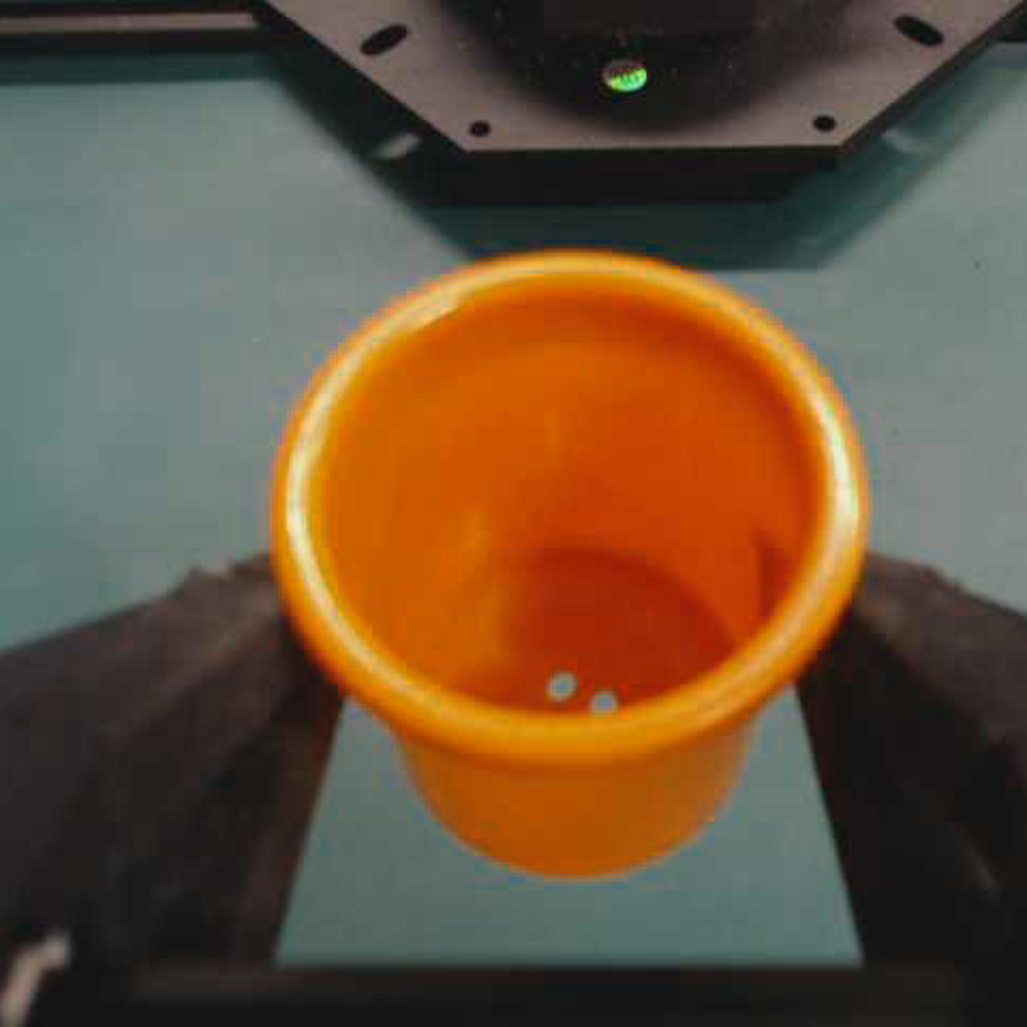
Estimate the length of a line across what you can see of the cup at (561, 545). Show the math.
True size ≈ 5.2 cm
Endpoints: (312, 385), (782, 687)
Size in the image = √((782 - 312)² + (687 - 385)²) = 559 px
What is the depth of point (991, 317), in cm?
28.2
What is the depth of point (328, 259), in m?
0.298
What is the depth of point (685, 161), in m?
0.295
